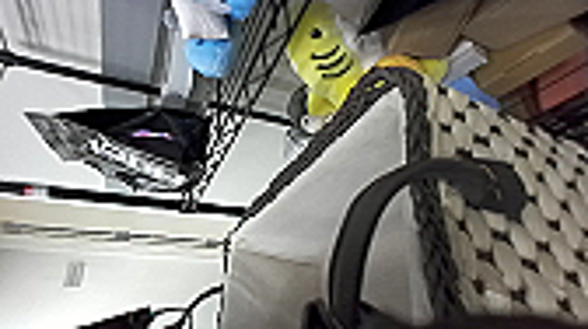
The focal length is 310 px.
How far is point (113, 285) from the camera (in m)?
2.42
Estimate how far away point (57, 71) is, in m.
0.76
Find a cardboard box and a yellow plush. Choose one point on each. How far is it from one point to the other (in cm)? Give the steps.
Cardboard box: at (505, 22), depth ≈ 38.7 cm
Yellow plush: at (327, 61), depth ≈ 47.6 cm
Difference in the image plane ≈ 21.7 cm
Depth difference = 47.6 − 38.7 = 8.9 cm
Straight-line distance = √(difference in the image plane² + depth difference²) = √(21.7² + 8.9²) = 23.5 cm
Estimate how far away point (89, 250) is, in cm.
236.8
